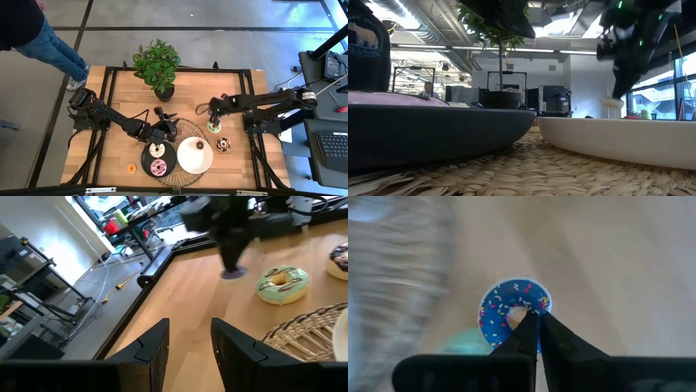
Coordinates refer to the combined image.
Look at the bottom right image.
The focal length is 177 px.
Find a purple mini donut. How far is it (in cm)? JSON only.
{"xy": [510, 302], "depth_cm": 10.3}
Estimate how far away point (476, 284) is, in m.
0.19
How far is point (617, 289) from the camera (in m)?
0.19
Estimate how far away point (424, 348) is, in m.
0.18
